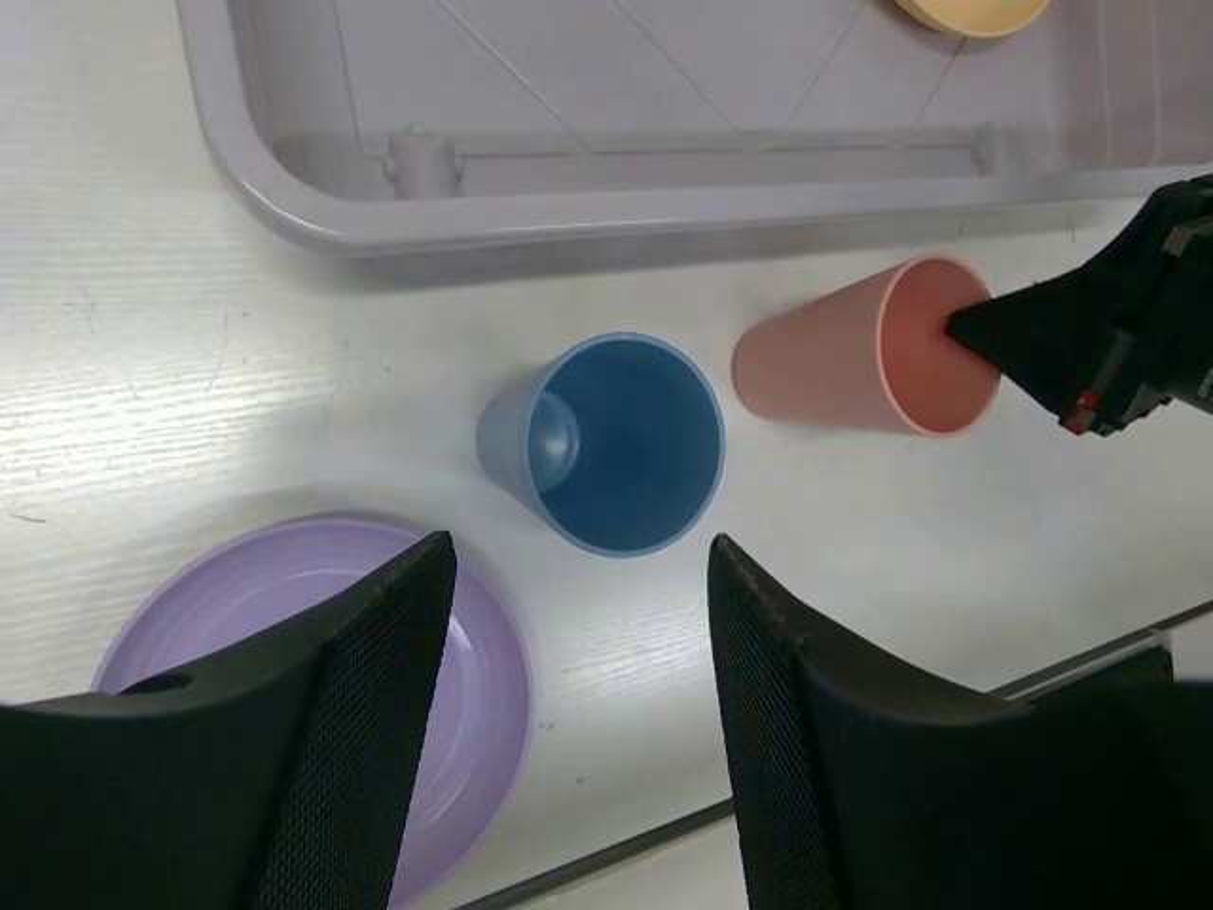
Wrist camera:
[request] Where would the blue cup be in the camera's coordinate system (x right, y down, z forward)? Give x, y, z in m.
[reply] (-0.001, -0.011, 0.395)
